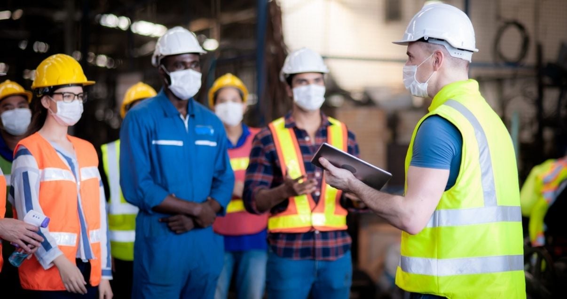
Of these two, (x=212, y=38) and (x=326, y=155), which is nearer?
(x=326, y=155)

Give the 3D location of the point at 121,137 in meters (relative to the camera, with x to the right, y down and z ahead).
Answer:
(-1.00, -0.08, 3.71)

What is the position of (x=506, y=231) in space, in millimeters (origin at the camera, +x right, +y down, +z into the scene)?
(941, 347, 2533)

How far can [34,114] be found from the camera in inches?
128

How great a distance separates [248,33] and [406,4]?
8014 mm

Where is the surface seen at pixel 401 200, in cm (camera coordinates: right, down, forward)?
(48, 21, 244)

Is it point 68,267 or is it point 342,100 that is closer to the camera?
point 68,267

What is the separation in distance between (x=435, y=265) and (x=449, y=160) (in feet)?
1.45

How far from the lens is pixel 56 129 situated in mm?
3156

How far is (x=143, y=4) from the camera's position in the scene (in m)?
10.6

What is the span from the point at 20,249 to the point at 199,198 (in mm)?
1121

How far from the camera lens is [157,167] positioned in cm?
359

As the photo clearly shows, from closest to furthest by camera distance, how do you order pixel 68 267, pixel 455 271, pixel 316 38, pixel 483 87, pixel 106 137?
1. pixel 455 271
2. pixel 68 267
3. pixel 316 38
4. pixel 483 87
5. pixel 106 137

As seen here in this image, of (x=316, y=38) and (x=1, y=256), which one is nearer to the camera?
(x=1, y=256)

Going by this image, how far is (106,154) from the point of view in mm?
4414

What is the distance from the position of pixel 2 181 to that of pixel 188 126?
123cm

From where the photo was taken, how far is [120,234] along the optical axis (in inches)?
174

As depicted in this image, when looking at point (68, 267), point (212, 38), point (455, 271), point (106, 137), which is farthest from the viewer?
point (212, 38)

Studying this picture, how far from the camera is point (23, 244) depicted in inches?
108

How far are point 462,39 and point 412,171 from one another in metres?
0.63

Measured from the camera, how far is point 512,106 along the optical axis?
30.3 feet

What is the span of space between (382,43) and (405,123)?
1.49 m

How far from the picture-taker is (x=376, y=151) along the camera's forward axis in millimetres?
7578
